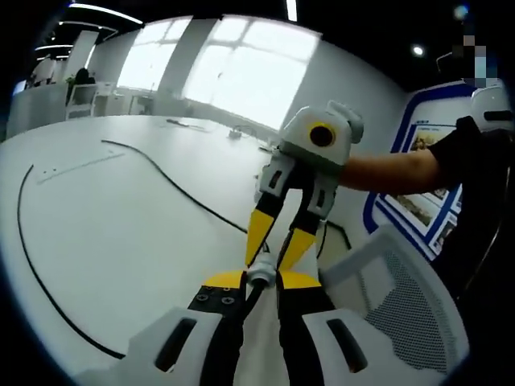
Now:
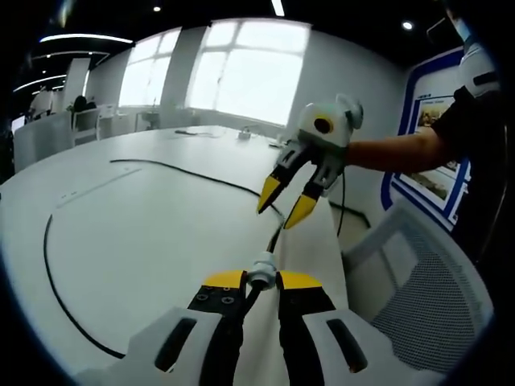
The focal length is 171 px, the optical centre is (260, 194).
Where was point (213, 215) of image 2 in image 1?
[192, 215]
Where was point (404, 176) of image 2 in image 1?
[389, 197]
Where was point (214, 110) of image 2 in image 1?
[210, 104]
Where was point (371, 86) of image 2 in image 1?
[370, 104]
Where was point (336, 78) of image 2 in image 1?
[337, 91]
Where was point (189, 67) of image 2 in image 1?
[193, 57]
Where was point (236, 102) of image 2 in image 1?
[233, 100]
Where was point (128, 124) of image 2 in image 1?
[122, 105]
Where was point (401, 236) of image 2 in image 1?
[382, 261]
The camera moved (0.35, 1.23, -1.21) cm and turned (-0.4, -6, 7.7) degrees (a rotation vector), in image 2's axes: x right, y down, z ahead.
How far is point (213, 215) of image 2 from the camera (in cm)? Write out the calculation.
Match in image 1: (192, 215)
Lens distortion: small
Without the rotation = (192, 215) rotated by (0.4, 6, -7.7) degrees = (215, 221)
Disparity in y = 221 - 215 = 6 px, too small to triangulate
Estimated depth ~ 32.6 cm
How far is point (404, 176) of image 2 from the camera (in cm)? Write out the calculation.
Match in image 1: (389, 197)
Lens distortion: too large to triangulate
Estimated depth ~ 143.3 cm
